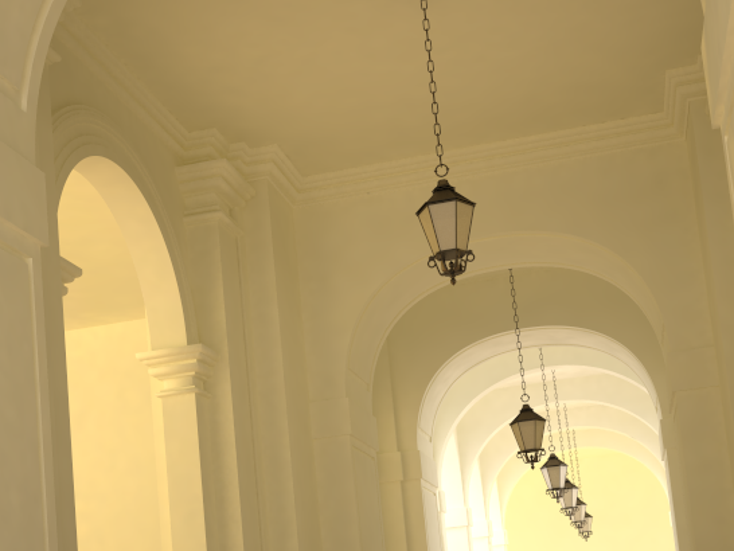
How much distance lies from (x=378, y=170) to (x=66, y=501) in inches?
270

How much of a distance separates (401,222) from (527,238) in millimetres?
1450

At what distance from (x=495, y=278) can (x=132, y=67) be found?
8.17 metres

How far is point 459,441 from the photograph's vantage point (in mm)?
26592

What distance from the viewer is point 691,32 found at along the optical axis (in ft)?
38.0

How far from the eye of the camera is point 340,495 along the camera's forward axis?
13.0 m

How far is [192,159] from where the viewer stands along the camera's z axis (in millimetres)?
12629

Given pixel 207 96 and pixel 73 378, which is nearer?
pixel 207 96

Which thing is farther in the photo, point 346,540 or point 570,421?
point 570,421

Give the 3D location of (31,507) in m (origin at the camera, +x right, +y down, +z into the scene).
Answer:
(-1.71, 1.17, 5.88)

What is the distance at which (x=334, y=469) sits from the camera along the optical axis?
517 inches

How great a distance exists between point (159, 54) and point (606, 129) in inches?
199

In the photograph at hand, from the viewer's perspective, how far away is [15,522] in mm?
5701

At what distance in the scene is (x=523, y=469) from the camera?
110ft

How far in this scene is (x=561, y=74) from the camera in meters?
12.1

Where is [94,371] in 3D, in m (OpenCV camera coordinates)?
(-4.41, 1.55, 19.09)

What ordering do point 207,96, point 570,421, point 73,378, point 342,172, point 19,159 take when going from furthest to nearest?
1. point 570,421
2. point 73,378
3. point 342,172
4. point 207,96
5. point 19,159

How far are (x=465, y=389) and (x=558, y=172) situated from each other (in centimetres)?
1005

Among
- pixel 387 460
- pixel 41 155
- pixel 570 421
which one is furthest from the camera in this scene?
pixel 570 421

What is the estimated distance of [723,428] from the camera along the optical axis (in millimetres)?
12317

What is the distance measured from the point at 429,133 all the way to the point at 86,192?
4073 millimetres

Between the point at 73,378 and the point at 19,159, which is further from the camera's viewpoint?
the point at 73,378

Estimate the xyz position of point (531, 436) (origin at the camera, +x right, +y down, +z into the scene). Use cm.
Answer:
(218, 211, 1548)
